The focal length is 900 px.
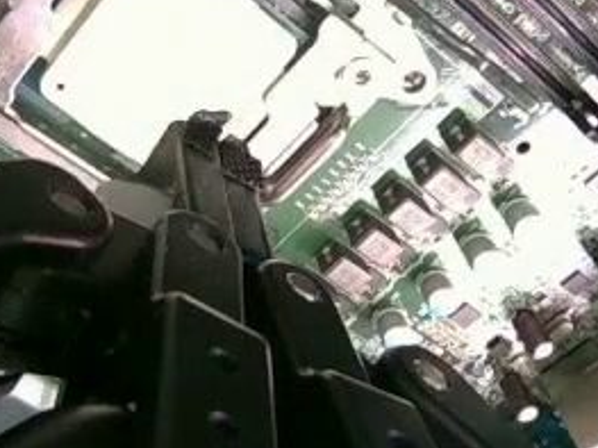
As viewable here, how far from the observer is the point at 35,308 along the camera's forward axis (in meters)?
0.107

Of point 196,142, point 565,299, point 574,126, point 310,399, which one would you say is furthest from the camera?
point 565,299

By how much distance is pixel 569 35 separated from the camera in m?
0.198

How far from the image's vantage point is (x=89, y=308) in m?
0.111

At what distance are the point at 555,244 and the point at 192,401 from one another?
6.43 inches

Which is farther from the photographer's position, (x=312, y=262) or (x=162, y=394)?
(x=312, y=262)

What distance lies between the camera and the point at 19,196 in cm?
10.6

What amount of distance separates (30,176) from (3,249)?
1.6 centimetres

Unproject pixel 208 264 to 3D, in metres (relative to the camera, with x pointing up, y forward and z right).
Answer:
(-0.005, 0.119, -0.012)

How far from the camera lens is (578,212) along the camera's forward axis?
22.8 centimetres

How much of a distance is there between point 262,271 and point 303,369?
0.023 m

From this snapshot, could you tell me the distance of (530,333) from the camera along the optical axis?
23.7 centimetres

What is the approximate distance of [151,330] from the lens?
0.098m

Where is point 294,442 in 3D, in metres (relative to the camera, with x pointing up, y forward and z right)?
(-0.025, 0.106, -0.001)

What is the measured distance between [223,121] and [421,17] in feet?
0.150

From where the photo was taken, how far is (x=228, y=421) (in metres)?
0.086

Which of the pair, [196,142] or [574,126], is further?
[574,126]

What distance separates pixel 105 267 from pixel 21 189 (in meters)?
0.015

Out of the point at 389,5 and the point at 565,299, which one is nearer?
the point at 389,5

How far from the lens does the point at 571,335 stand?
249 millimetres

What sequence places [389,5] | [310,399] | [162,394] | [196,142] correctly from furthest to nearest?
[389,5] → [196,142] → [310,399] → [162,394]

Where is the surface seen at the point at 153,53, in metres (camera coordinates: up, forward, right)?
(0.034, 0.180, -0.029)

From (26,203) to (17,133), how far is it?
3.64 inches
